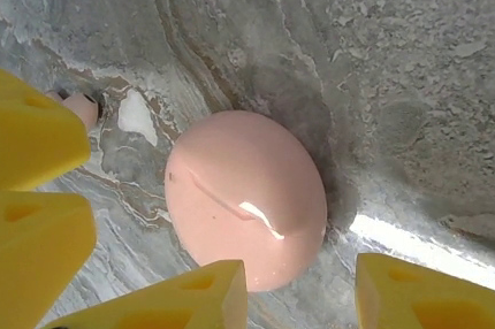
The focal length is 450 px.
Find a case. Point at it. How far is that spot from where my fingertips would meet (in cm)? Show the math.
Where the fingertips would meet: at (300, 276), depth ≈ 9.3 cm
Case: at (249, 198), depth ≈ 10.7 cm
Ahead = object depth - fingertip depth = 10.7 - 9.3 = 1.4 cm
Right of the fingertips ≈ -1.2 cm
Down from the fingertips ≈ -1.4 cm
Straight-line distance = √(ahead² + right² + down²) = √(1.4² + (-1.2)² + (-1.4)²) = 2.3 cm
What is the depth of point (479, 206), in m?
0.10
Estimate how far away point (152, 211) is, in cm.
16.6
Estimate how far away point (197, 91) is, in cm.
14.0
